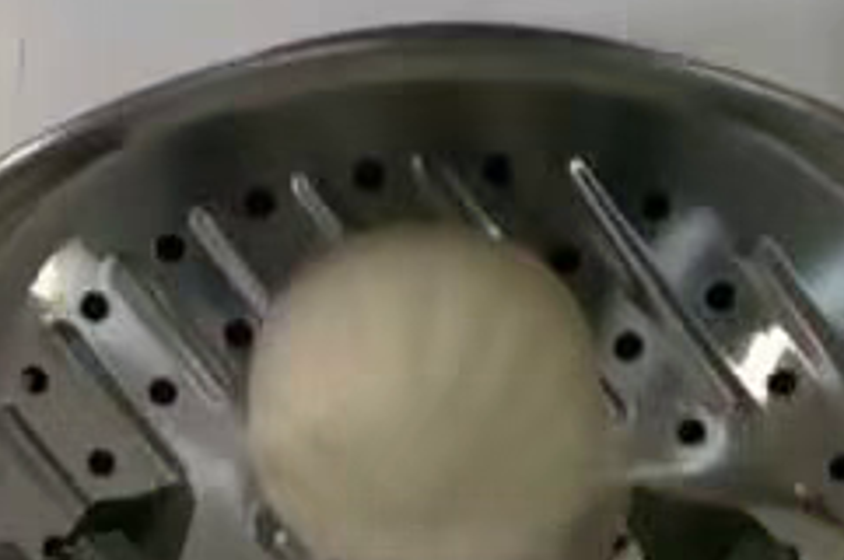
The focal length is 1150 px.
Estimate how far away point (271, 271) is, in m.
0.261
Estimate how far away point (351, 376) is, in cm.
22.2
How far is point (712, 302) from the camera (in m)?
0.259
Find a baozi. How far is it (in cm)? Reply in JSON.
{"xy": [429, 414], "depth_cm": 21.8}
